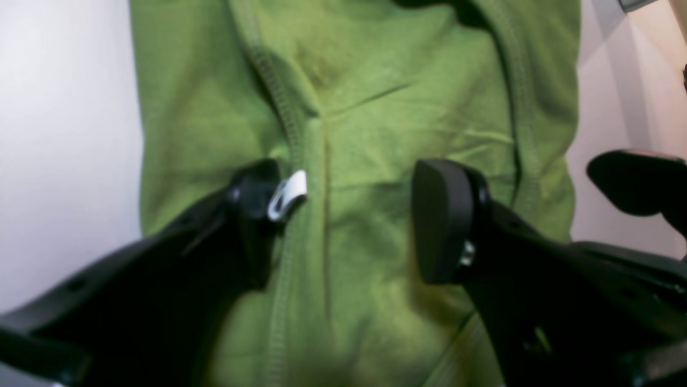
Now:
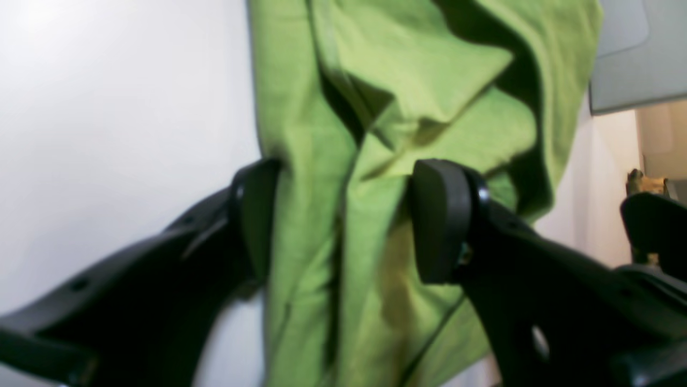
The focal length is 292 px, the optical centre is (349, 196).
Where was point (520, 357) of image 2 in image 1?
on the gripper
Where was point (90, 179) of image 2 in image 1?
out of view
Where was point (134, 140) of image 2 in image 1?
out of view
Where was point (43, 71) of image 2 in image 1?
out of view
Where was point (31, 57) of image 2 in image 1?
out of view
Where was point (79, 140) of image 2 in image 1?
out of view
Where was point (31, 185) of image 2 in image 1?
out of view
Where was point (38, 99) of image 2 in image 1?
out of view
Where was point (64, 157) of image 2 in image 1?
out of view
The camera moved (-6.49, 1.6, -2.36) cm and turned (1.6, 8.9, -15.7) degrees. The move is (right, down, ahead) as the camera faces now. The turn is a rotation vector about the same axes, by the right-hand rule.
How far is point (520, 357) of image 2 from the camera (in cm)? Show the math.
Match in image 1: it moves with the camera, so can't triangulate
Depth by eye ≈ 7.2 cm
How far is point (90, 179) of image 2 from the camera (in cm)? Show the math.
Match in image 1: out of view, so can't triangulate
Depth by eye ≈ 8.3 cm
